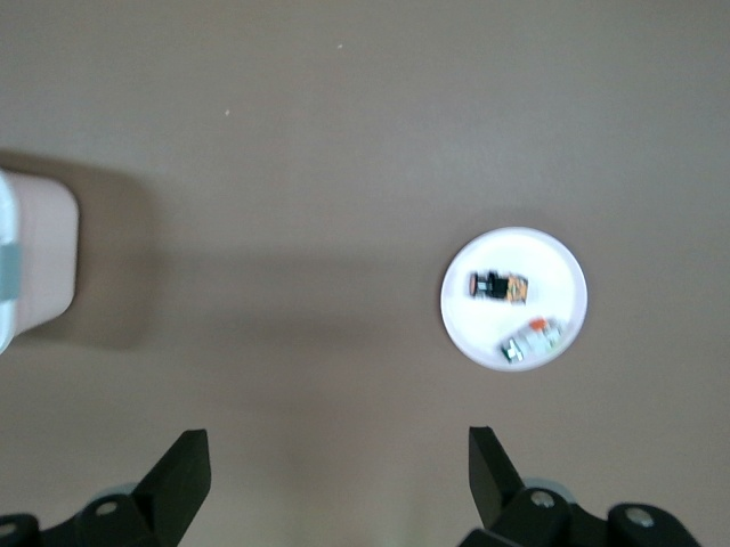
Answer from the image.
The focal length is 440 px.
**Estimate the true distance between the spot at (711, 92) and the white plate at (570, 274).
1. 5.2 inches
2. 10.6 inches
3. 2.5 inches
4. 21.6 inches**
2. 10.6 inches

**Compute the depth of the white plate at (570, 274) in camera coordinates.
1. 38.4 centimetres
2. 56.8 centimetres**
2. 56.8 centimetres

